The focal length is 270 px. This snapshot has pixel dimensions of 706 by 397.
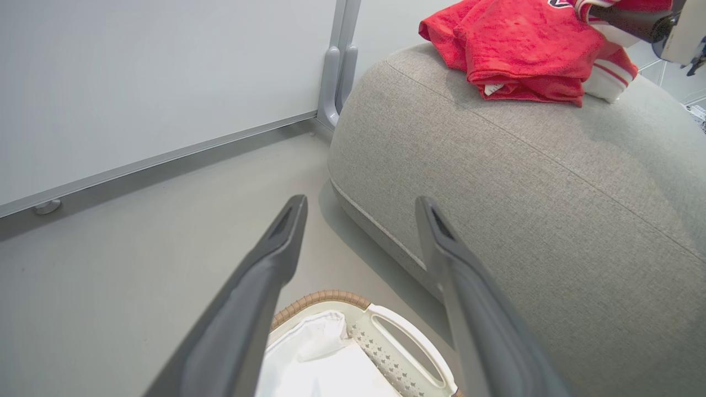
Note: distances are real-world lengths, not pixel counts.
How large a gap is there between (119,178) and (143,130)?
0.141 metres

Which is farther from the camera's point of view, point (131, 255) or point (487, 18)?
point (131, 255)

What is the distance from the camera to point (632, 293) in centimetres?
23.4

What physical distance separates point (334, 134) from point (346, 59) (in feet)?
1.025

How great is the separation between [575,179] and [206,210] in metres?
0.544

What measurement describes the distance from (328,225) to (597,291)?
1.328ft

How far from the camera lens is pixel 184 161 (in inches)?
22.05

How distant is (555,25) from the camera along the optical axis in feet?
0.901

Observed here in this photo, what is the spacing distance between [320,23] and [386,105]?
1.069 ft

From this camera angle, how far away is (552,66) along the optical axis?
268mm

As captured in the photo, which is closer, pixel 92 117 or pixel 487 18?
pixel 487 18

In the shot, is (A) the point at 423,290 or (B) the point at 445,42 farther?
(A) the point at 423,290

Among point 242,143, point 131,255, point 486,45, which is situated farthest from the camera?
point 242,143

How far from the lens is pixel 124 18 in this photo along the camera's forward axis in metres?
0.324

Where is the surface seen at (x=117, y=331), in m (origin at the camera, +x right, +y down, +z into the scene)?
(-0.306, 0.185, 0.332)

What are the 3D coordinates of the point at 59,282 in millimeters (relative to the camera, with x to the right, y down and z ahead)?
(-410, 131, 350)

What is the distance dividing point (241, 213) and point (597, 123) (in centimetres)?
54.6

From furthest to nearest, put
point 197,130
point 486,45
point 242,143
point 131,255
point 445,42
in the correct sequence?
point 242,143 → point 197,130 → point 131,255 → point 445,42 → point 486,45

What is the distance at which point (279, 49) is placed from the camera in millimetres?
517

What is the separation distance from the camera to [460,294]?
70mm

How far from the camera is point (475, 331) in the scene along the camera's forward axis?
0.200 feet

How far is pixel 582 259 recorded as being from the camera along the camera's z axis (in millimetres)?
251

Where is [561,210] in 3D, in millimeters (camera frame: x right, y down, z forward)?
(203, 21, 256)
